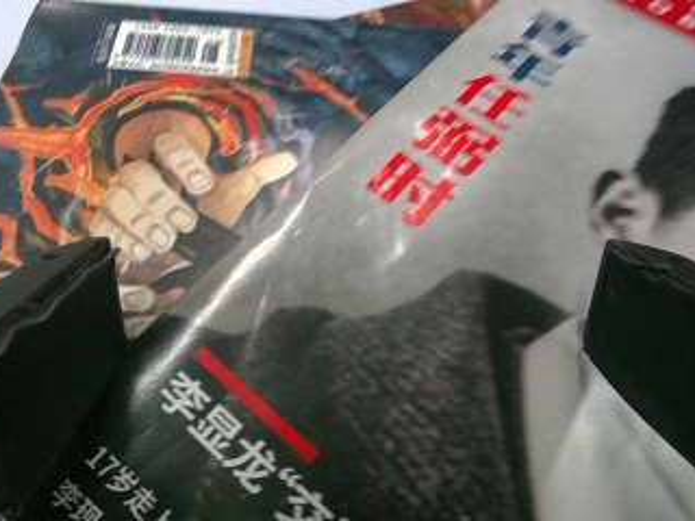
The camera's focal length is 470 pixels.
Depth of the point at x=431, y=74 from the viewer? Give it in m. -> About 0.135 m.
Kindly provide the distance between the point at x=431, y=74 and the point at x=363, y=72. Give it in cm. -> About 1.9 cm.
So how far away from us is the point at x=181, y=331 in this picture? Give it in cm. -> About 9.7 cm.
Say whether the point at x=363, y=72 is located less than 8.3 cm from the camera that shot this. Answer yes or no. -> No.
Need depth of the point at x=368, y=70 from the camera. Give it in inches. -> About 5.5 in.
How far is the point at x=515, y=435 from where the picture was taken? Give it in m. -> About 0.096 m.
